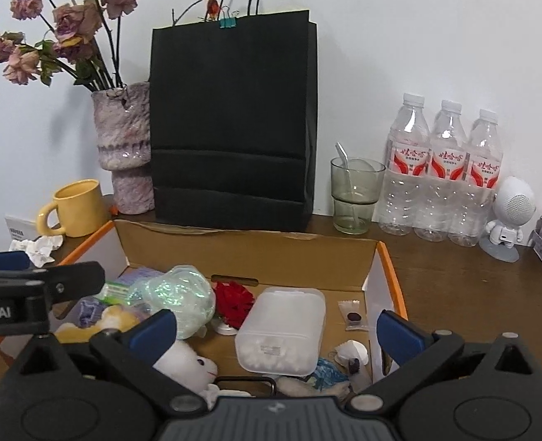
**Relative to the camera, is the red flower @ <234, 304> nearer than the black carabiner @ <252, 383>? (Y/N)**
N

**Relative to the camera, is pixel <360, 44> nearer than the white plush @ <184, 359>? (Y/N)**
N

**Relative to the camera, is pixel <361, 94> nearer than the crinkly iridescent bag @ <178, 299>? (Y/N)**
N

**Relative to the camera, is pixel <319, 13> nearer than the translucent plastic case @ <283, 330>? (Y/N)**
N

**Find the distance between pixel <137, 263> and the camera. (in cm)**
About 38.4 centimeters.

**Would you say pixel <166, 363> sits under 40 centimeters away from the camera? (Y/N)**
Y

